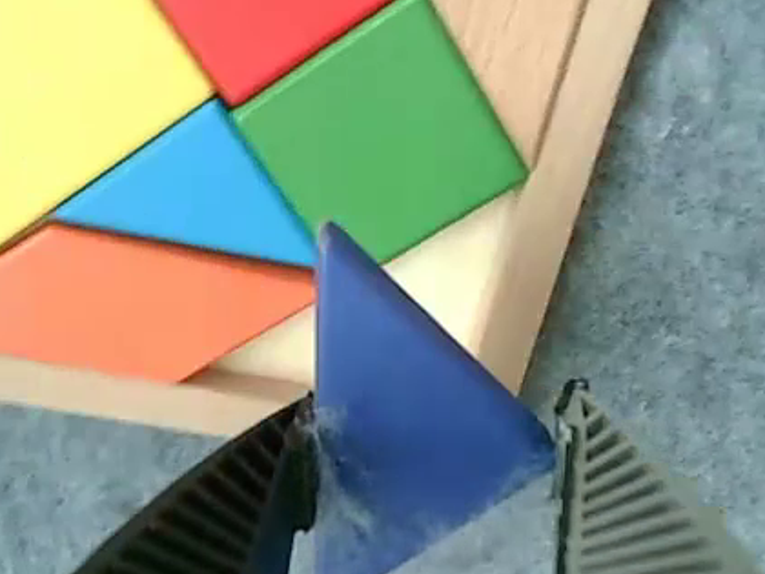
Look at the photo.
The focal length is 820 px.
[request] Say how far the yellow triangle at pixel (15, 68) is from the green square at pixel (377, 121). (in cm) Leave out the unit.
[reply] 5.6
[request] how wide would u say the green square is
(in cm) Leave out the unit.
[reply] 3.6
